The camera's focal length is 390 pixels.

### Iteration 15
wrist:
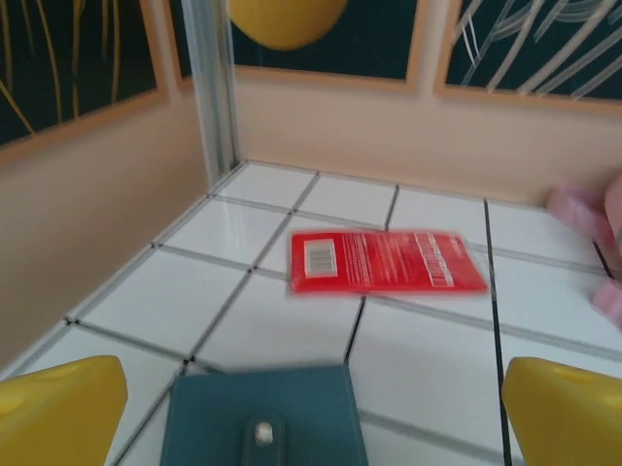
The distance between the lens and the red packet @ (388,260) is 33 centimeters.

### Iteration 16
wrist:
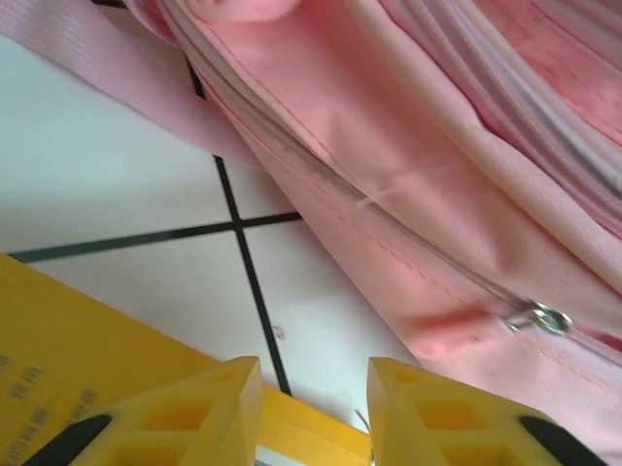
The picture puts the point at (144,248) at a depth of 13 centimeters.
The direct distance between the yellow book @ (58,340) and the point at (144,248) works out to 4 centimeters.

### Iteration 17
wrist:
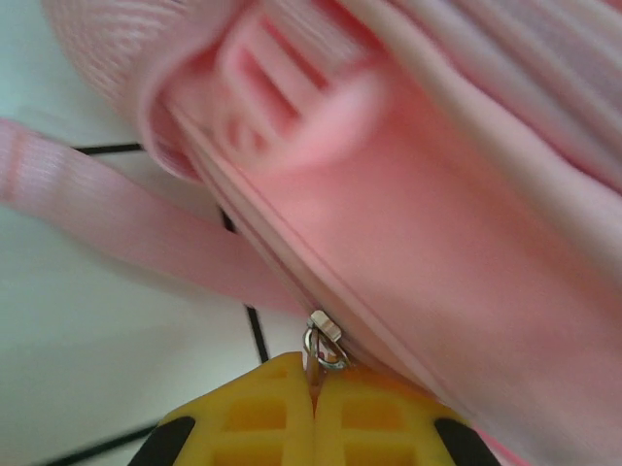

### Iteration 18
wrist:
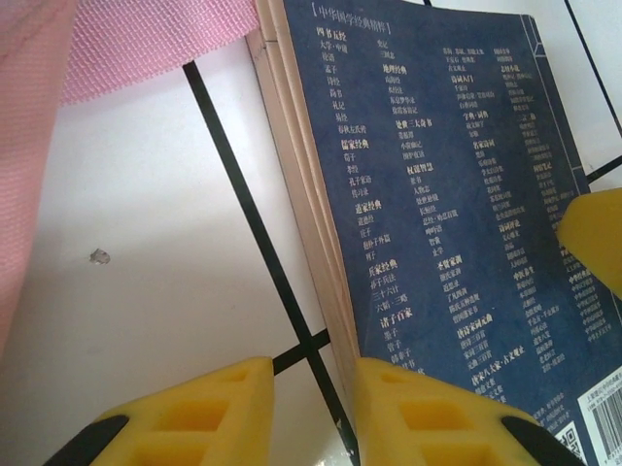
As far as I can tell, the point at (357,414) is 9 centimeters from the camera.

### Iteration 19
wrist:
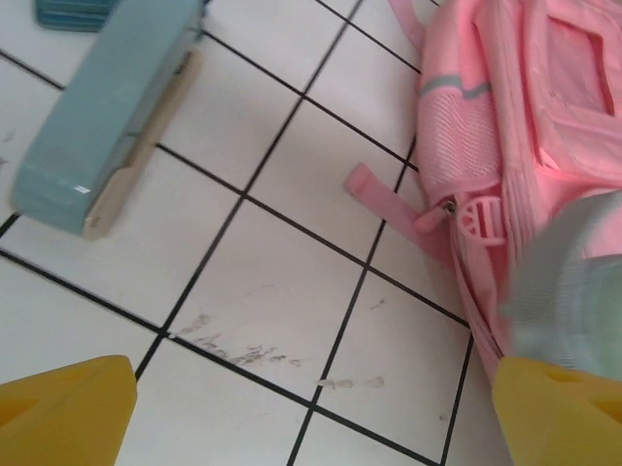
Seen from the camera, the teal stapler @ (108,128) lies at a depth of 18 centimeters.
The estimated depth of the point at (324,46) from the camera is 32 centimeters.

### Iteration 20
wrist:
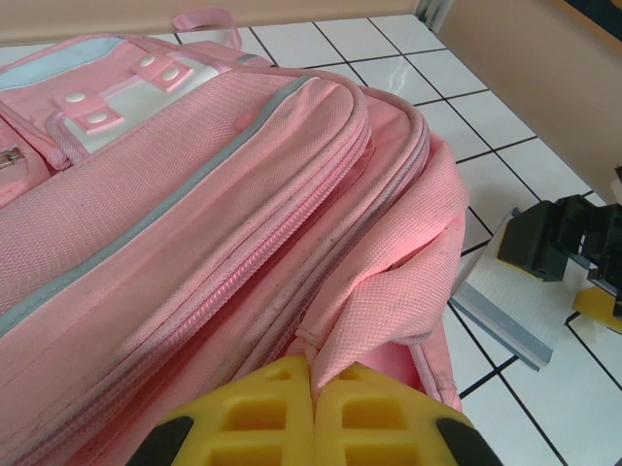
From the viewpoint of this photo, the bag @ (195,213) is 15 centimeters away.
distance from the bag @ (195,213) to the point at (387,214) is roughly 8 centimeters
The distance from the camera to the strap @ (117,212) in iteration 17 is 14 centimeters.
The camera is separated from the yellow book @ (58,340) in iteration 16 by 10 centimeters.
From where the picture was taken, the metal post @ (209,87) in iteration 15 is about 48 centimeters away.
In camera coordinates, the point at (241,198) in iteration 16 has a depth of 16 centimeters.
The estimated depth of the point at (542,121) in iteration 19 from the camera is 26 centimeters.
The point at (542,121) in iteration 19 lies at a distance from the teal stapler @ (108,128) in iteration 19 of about 27 centimeters.
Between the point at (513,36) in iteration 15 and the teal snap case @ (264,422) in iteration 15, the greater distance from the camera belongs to the point at (513,36) in iteration 15.
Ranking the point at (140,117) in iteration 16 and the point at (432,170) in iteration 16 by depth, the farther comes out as the point at (140,117) in iteration 16.
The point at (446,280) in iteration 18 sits 11 centimeters from the camera.
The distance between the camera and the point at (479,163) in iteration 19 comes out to 27 centimeters.
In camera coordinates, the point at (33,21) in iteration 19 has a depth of 24 centimeters.
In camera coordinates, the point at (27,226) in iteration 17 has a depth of 13 centimeters.
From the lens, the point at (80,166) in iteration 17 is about 13 centimeters away.
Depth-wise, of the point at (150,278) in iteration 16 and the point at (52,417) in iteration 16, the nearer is the point at (52,417) in iteration 16.
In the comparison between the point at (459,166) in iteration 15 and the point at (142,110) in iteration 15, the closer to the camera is the point at (142,110) in iteration 15.
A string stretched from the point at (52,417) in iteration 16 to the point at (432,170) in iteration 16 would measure 12 centimeters.
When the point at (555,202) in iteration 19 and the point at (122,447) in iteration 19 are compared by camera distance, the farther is the point at (555,202) in iteration 19.
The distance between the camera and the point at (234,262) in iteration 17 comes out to 15 centimeters.
